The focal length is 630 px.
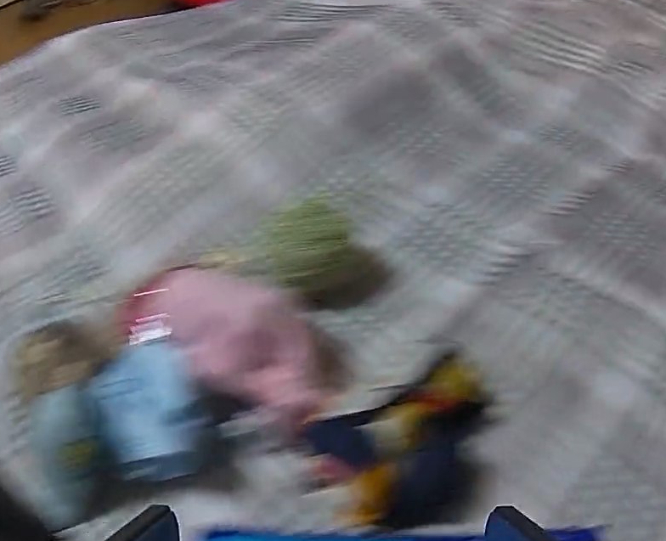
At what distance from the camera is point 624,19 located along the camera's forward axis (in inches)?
24.62

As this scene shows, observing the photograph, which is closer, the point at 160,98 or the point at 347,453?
the point at 347,453

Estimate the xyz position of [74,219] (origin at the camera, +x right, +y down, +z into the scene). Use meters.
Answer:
(-0.203, -0.045, 0.473)

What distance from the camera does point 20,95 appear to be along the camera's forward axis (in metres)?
0.618

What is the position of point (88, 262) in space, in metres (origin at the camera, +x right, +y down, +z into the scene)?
(-0.180, -0.009, 0.447)

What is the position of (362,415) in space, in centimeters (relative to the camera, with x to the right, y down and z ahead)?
(1.3, 6.3, 27.3)

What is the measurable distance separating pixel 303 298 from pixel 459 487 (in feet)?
0.519

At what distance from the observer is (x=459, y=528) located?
10.60 inches

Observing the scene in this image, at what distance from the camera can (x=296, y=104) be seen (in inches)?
20.21

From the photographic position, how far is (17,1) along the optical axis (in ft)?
7.658

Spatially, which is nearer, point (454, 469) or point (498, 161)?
point (454, 469)

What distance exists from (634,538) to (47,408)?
286mm

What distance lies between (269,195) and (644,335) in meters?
0.282

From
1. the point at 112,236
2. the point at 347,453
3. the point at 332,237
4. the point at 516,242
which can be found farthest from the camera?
the point at 112,236

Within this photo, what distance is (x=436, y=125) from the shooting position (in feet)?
1.744

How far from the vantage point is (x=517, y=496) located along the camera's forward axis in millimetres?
279

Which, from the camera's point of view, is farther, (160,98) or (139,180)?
(160,98)

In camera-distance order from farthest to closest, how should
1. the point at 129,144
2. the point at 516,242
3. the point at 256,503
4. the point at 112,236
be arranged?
the point at 129,144 > the point at 112,236 > the point at 516,242 > the point at 256,503

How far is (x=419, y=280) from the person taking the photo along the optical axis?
39.7cm

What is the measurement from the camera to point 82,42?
681mm

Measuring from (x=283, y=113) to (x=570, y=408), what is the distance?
32.5cm

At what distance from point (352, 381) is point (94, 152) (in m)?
0.313

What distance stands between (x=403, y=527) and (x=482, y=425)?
70 millimetres
